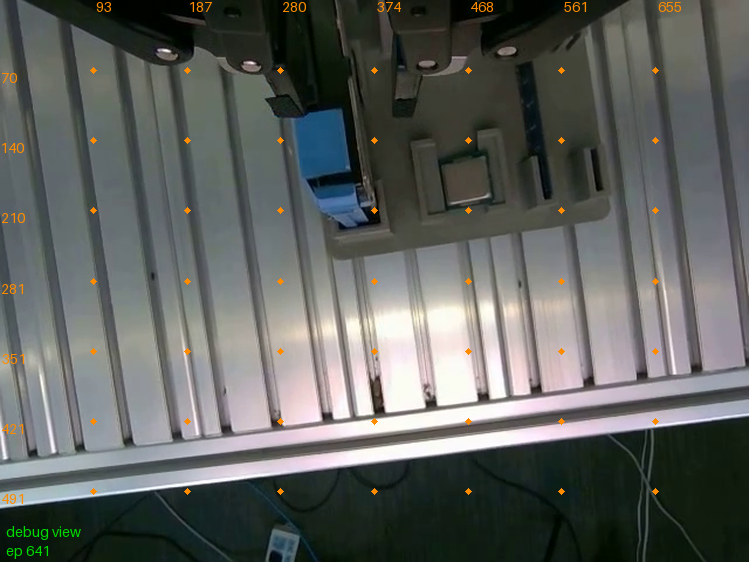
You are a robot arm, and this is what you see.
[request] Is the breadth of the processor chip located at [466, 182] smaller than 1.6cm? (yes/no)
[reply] No
